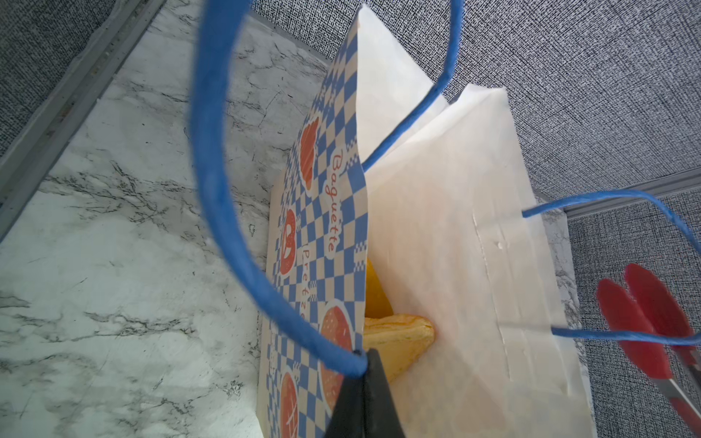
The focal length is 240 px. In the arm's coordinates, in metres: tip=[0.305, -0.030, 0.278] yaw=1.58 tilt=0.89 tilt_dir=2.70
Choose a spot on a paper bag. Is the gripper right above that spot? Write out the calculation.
Paper bag: pixel (454, 234)
Where the gripper would land: (356, 364)
Gap right in the picture: about 0.117 m
Gap up in the picture: about 0.072 m
Picture right, in the arm's axes = (cos(yaw), sin(yaw)) = (cos(1.58), sin(1.58)) = (-0.009, 1.000)
Picture up, in the arm's axes = (-sin(yaw), cos(yaw)) = (-1.000, -0.009)
Move = gap right * picture right + gap up * picture up = 0.117 * (-0.009, 1.000) + 0.072 * (-1.000, -0.009) = (-0.073, 0.116) m
Target = tip + move = (0.305, -0.030) + (-0.073, 0.116) = (0.232, 0.086) m
Length of the move = sqrt((-0.073)^2 + 0.116^2) = 0.137 m
Lined up (within 0.02 m)? 0.137 >= 0.02, so no
